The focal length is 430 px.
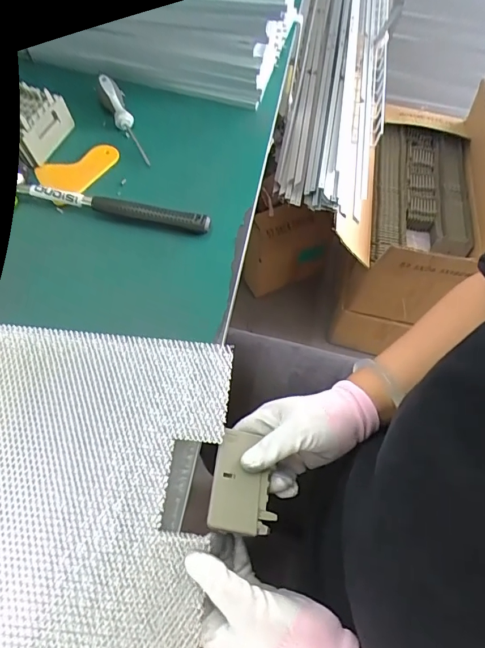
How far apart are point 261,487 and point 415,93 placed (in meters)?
1.699

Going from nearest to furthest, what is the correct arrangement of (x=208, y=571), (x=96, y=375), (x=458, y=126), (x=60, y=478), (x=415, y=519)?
(x=415, y=519), (x=208, y=571), (x=60, y=478), (x=96, y=375), (x=458, y=126)

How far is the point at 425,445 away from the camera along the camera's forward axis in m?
0.268

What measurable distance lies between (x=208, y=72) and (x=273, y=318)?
35.09 inches

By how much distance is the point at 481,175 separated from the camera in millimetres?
953

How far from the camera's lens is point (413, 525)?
251mm

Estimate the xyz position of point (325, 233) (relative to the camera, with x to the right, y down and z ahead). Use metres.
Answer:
(0.232, -0.252, 1.215)

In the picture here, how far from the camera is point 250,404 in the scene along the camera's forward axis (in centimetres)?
56.7

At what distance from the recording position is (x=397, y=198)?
41.91 inches

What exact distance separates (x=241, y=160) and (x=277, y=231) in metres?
0.564

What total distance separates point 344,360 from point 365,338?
652 mm

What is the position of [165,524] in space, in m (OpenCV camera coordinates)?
(-0.062, 0.159, 0.347)

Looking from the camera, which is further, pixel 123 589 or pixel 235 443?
pixel 235 443

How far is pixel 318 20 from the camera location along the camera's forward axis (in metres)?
1.043

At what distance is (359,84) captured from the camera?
3.278ft

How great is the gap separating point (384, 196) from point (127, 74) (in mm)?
686

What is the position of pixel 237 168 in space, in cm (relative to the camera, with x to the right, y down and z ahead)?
(-0.8, -23.2, 65.2)

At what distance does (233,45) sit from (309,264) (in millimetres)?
794

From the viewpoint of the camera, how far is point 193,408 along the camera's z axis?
39.1 cm

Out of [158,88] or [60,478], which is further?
[158,88]

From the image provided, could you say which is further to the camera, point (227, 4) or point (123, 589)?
point (227, 4)

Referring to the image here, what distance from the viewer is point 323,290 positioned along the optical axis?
140.0 centimetres

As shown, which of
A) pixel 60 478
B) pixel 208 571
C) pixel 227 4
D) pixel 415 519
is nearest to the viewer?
pixel 415 519
